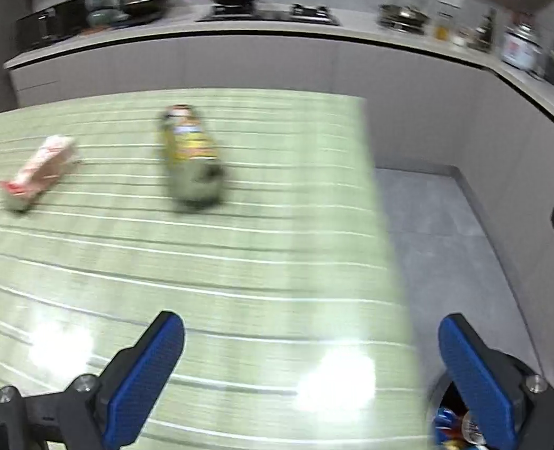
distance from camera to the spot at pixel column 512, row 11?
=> 4.6 ft
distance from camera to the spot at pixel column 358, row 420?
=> 0.5 ft
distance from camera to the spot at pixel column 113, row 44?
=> 4.6 ft
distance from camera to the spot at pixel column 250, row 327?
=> 0.7 ft
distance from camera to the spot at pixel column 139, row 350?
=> 0.3 ft
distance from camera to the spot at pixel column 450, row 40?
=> 5.0 ft
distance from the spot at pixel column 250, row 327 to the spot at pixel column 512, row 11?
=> 8.3 ft
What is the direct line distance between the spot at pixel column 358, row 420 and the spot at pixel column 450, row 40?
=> 6.8 ft
